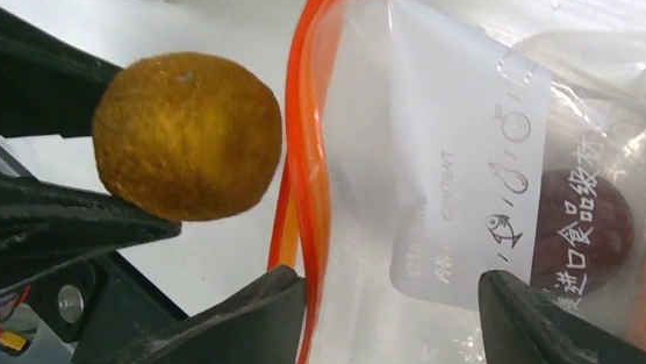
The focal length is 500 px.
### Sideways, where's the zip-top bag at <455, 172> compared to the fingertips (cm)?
right by 2.1

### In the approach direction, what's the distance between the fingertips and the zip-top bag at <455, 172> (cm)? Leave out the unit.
3.0

